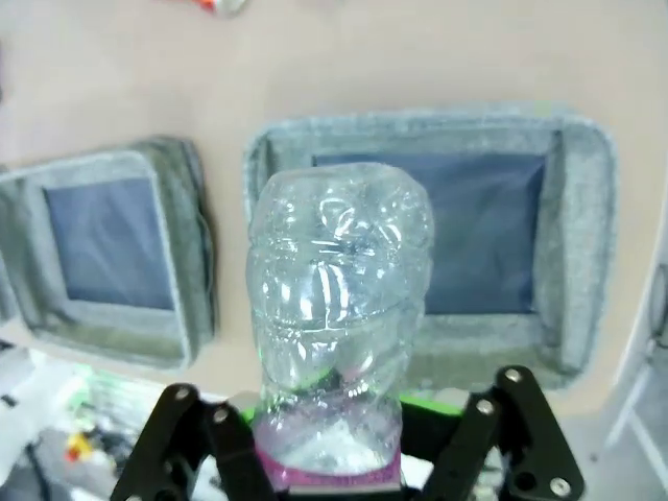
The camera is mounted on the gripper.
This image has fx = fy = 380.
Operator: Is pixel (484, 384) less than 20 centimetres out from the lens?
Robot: no
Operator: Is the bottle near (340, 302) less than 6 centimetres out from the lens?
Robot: no
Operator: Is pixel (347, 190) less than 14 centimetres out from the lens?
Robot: yes
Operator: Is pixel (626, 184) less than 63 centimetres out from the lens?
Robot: yes
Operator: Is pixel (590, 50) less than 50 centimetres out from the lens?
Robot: yes
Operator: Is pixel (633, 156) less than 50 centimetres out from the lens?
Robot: yes
